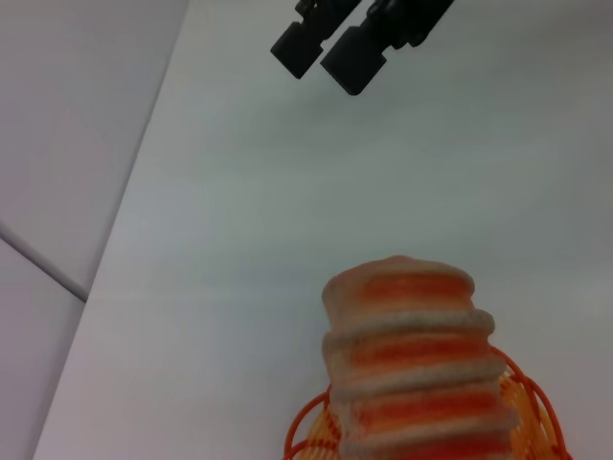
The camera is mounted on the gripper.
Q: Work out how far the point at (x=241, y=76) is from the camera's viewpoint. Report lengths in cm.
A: 53.6 centimeters
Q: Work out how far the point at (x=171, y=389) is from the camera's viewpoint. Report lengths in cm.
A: 36.9 centimeters
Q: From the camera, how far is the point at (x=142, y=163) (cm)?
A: 51.2 centimeters
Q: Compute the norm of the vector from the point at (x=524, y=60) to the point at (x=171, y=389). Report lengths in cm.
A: 33.7 centimeters
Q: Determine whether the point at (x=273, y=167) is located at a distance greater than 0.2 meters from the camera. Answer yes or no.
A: yes
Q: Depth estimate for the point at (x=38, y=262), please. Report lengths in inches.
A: 15.8 inches
